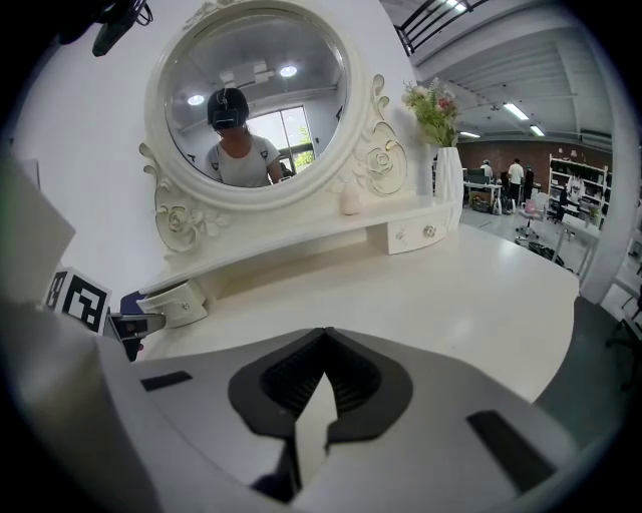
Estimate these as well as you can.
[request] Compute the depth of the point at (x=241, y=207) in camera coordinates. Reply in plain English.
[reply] The z-distance from the camera to the point at (x=241, y=207) is 11.4 in.
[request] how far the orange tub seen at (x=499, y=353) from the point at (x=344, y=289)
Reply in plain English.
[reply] This photo doesn't show any orange tub.
